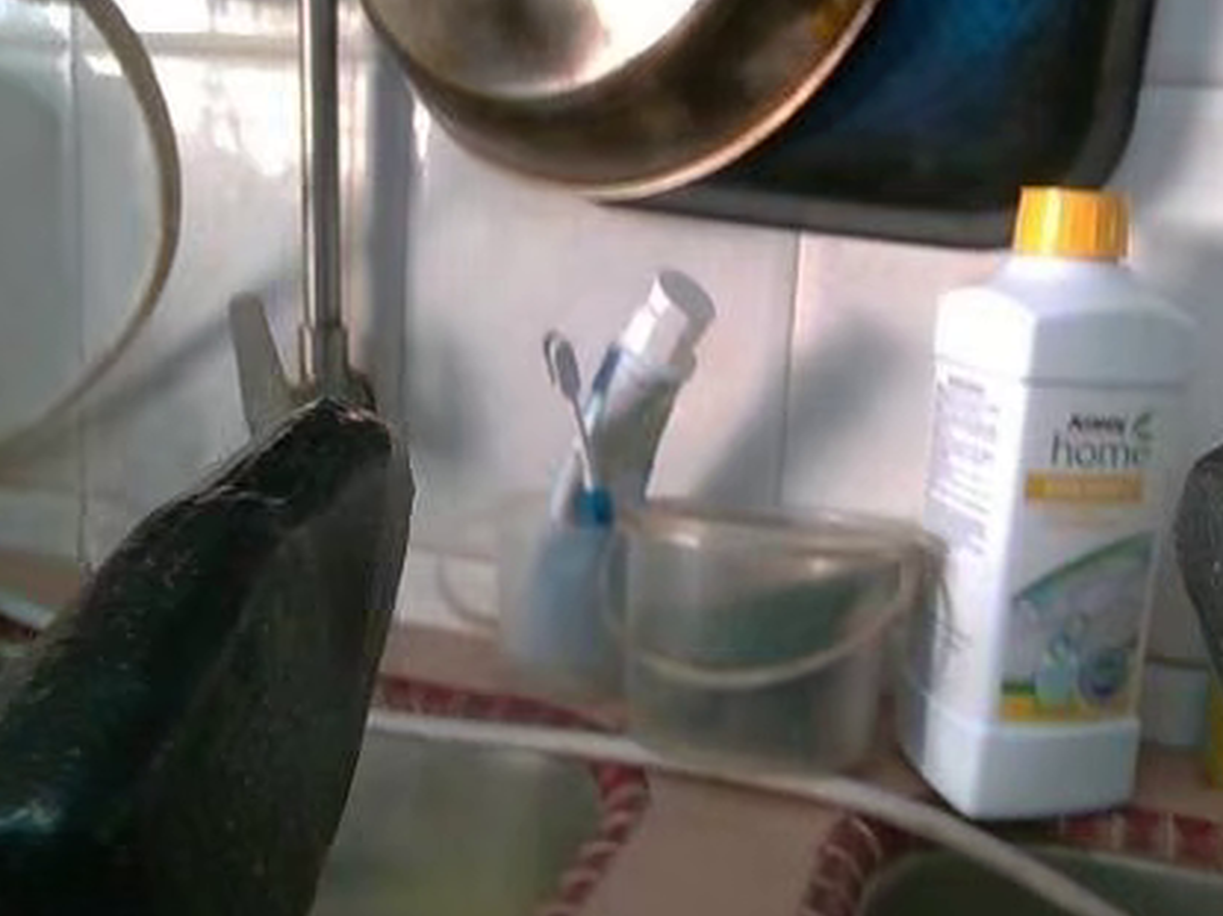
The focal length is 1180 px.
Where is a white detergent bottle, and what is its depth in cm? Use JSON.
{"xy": [1062, 360], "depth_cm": 40.3}
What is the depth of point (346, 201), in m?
0.572
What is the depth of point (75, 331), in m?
0.626
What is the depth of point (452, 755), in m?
0.489
